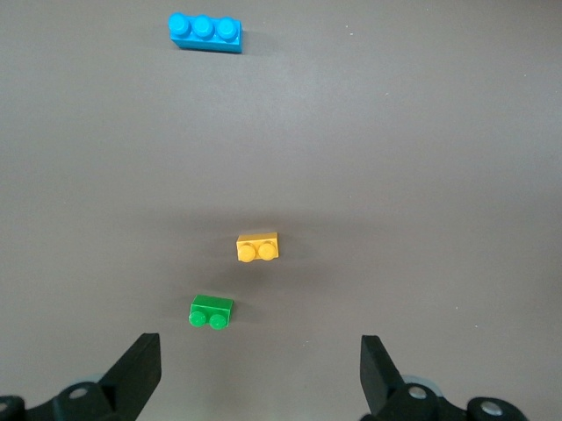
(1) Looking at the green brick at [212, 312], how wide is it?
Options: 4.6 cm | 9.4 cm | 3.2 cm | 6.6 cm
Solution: 6.6 cm
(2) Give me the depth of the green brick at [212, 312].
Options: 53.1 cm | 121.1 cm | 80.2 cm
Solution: 53.1 cm
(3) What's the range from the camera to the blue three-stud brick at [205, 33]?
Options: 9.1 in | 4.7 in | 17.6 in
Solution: 17.6 in
